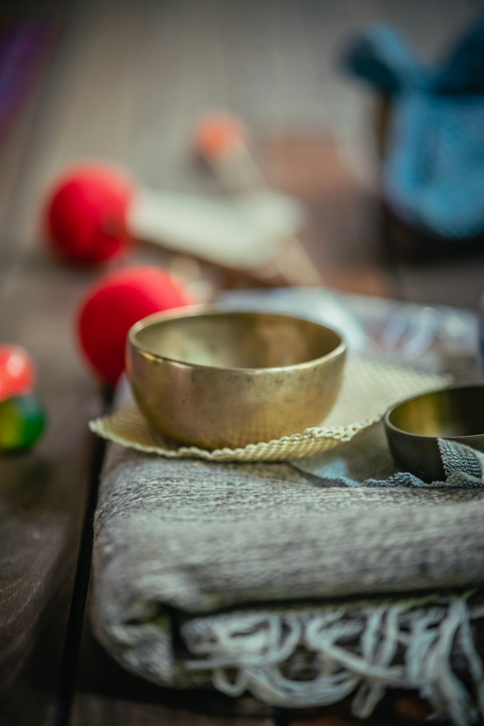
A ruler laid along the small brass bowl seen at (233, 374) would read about 0.11 metres.
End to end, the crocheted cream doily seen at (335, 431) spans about 0.21 metres.
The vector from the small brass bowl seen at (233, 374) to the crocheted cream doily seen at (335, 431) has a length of 0.06 metres.
